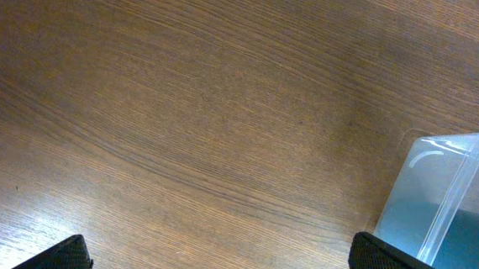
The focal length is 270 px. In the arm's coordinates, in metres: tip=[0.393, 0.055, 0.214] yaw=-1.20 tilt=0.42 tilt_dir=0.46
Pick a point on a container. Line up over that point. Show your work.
Container: at (434, 224)
Spot straight below the gripper: (228, 173)
Gap right in the image ≈ 0.164 m
Gap up in the image ≈ -0.026 m
Image right, in the arm's axes = (cos(yaw), sin(yaw)) = (cos(-1.20), sin(-1.20)) = (0.362, -0.932)
Image up, in the arm's axes = (-sin(yaw), cos(yaw)) = (0.932, 0.362)
Move = gap right * image right + gap up * image up = 0.164 * (0.362, -0.932) + (-0.026) * (0.932, 0.362) = (0.035, -0.162) m
Goal = tip + move = (0.393, 0.055) + (0.035, -0.162) = (0.428, -0.107) m
Length of the move = sqrt(0.035^2 + (-0.162)^2) = 0.166 m
Lined up before moving (within 0.02 m)? 0.166 >= 0.02, so no
